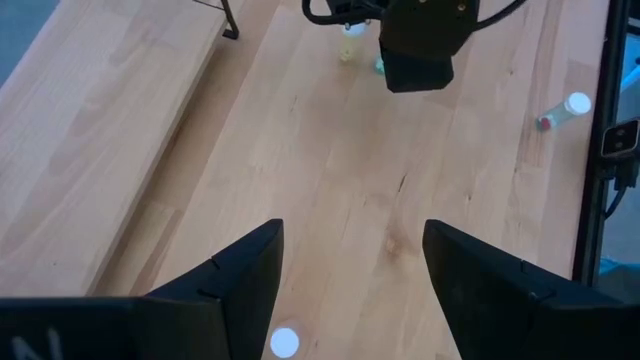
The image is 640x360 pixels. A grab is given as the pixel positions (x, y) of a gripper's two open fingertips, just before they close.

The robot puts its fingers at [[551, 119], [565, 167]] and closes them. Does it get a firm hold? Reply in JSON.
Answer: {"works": false, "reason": "finger_hits_object"}

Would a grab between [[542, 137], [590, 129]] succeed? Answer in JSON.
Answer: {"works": false, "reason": "slips"}

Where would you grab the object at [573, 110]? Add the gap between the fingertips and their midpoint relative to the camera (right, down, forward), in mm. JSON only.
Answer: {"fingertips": [[548, 99], [571, 129]], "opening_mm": 47, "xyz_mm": [302, -87, 407]}

